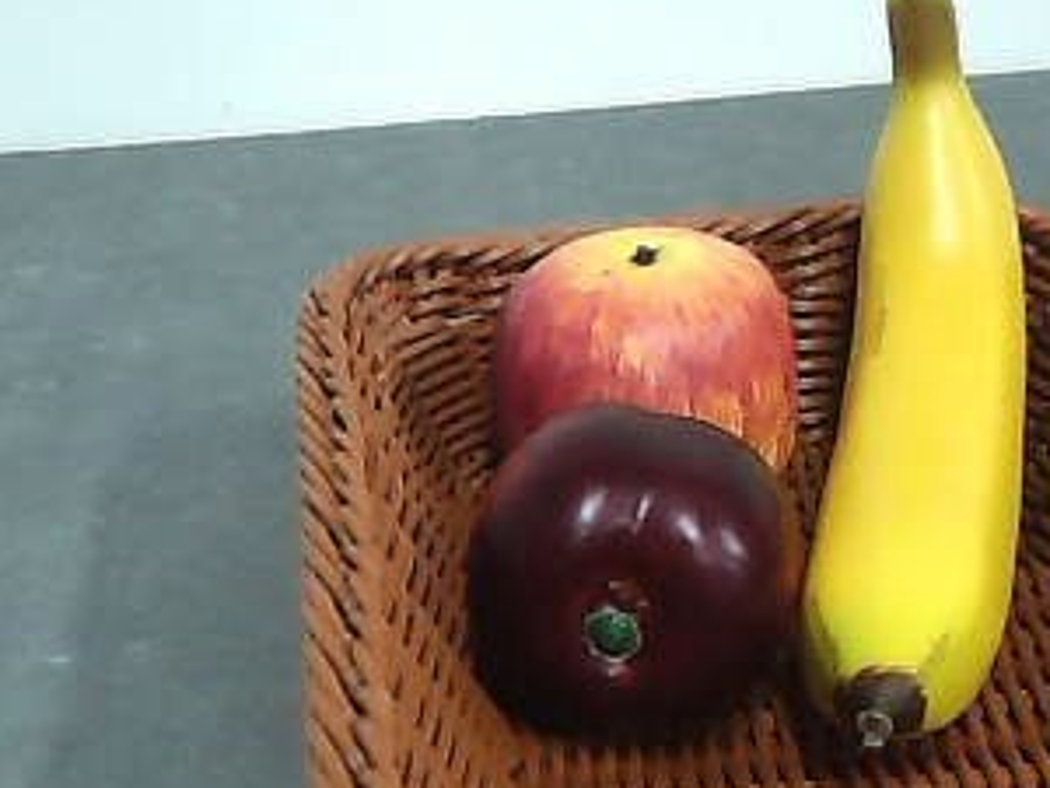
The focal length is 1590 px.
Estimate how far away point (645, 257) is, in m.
0.34
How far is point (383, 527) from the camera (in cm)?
30.0
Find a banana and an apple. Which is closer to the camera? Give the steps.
Banana: pixel (911, 579), depth ~ 29.1 cm
Apple: pixel (652, 316), depth ~ 33.2 cm
Compare the depths: 29.1 < 33.2
Closer: banana
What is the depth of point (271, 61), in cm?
68.8
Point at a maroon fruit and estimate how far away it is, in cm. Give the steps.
Pixel: (638, 551)
Edge pixels: (470, 547), (795, 601)
Size in pixels = sqrt((795 - 470)**2 + (601 - 547)**2) = 329 px
Real size ~ 6.2 cm
Distance from the camera = focal length * real size / size in pixels = 1590 * 6.2 / 329 = 30.0 cm
